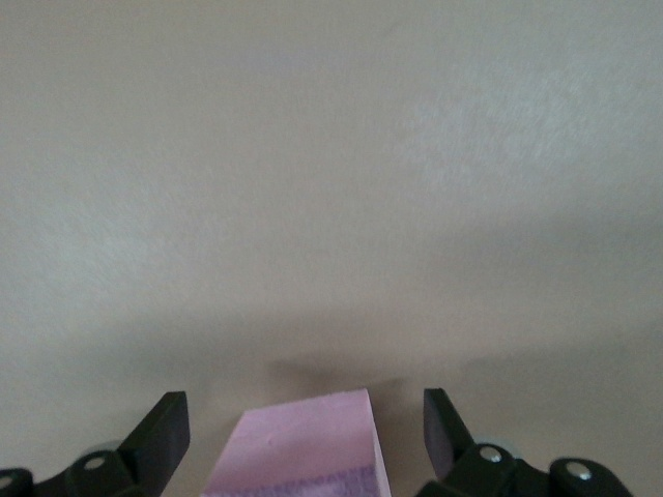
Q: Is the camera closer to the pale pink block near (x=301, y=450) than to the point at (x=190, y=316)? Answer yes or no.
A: yes
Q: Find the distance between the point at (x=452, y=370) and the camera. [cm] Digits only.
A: 18.4
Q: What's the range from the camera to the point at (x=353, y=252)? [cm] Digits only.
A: 18.6
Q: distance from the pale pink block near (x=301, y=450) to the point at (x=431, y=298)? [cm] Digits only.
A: 8.6
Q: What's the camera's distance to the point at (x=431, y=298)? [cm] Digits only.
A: 18.4
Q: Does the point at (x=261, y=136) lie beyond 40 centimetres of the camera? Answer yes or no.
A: no
